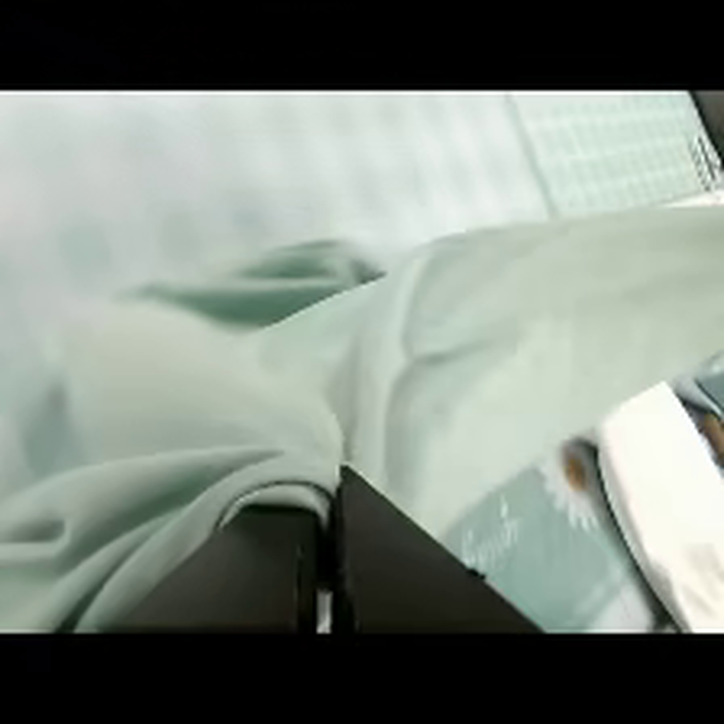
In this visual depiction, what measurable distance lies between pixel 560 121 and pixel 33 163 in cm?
74.3

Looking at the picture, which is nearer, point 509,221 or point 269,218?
point 269,218

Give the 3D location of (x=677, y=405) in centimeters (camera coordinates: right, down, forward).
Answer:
(43.3, 4.0, 98.9)

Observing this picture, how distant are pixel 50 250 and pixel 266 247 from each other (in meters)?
0.189

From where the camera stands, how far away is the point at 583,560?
0.815m

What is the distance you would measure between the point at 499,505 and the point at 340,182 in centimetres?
34.8

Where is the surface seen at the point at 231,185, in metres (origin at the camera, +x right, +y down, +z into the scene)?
(-0.089, -0.159, 0.653)

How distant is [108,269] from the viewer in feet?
1.850

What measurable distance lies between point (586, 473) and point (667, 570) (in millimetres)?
138

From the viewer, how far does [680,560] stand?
34.39 inches

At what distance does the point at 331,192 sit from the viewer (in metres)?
0.728

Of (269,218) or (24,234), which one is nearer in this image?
(24,234)

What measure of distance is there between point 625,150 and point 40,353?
93.7 centimetres

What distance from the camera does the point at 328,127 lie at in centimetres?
74.7

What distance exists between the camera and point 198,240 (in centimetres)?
62.1

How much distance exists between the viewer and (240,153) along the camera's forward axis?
66.8 cm

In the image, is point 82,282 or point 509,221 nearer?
point 82,282

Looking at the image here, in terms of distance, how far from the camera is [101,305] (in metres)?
0.553

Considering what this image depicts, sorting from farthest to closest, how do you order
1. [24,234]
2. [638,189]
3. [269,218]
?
[638,189] → [269,218] → [24,234]

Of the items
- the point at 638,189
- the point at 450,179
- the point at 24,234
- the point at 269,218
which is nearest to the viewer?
the point at 24,234

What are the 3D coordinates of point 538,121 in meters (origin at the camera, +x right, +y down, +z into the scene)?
(0.261, -0.330, 1.008)

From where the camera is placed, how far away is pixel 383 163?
30.96 inches

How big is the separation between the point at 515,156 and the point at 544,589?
0.514 m
